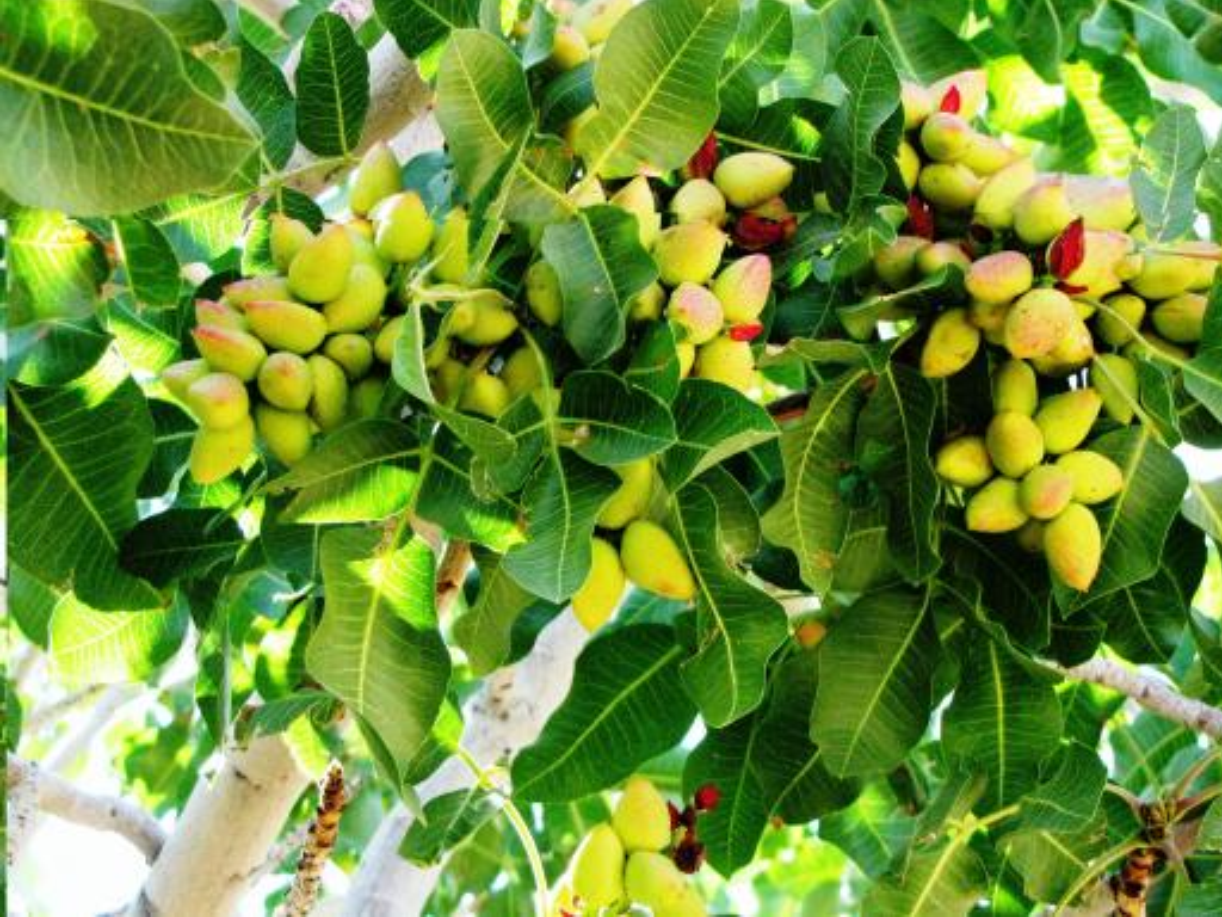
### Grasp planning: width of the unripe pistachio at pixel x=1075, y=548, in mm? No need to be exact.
15

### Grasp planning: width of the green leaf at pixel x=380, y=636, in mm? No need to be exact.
33

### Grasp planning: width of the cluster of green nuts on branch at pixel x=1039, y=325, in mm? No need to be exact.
79

